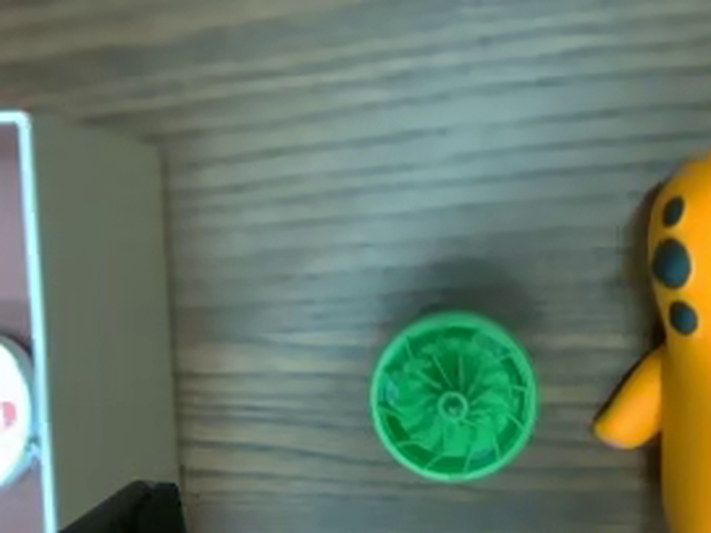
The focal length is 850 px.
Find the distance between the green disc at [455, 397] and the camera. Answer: 25.6 centimeters.
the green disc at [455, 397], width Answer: 5.0 centimeters.
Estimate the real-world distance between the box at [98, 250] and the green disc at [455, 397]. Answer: 11.0 centimeters.
